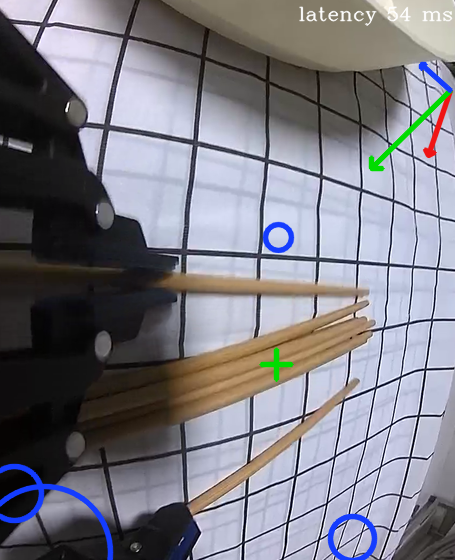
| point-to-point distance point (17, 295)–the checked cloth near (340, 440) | 0.219 metres |
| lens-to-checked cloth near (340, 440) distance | 0.207 metres |
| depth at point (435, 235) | 0.247 metres |
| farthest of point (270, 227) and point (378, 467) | Point (378, 467) |
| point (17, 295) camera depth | 0.103 metres |
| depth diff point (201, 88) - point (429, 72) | -0.114 metres |
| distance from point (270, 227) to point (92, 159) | 0.089 metres |
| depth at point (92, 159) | 0.112 metres |
